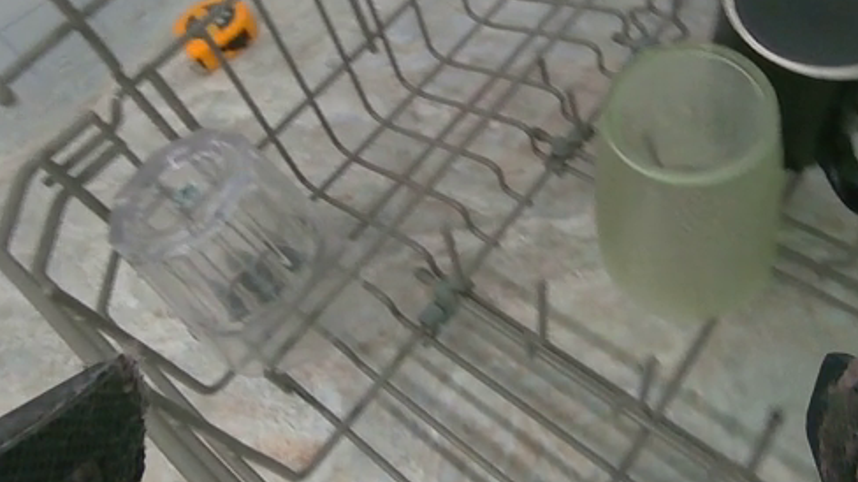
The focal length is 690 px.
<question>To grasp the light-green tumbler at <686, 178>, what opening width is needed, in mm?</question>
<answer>67 mm</answer>
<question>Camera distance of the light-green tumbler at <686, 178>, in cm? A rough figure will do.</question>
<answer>22 cm</answer>
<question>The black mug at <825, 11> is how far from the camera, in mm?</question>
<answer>269 mm</answer>
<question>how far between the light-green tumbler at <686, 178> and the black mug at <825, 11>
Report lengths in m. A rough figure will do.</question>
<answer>0.11 m</answer>
